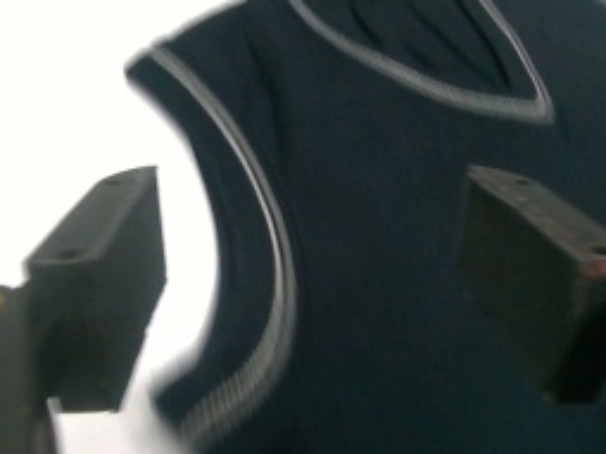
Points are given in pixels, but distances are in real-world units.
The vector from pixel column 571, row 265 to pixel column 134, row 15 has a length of 28 centimeters.
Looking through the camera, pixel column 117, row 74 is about 25 centimeters away.
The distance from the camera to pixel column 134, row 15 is 29 centimeters.
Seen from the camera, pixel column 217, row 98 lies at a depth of 26 centimeters.
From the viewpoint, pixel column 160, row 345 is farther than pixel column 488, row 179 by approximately 6 centimeters.
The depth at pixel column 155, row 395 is 16 centimeters.
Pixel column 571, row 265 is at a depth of 8 centimeters.
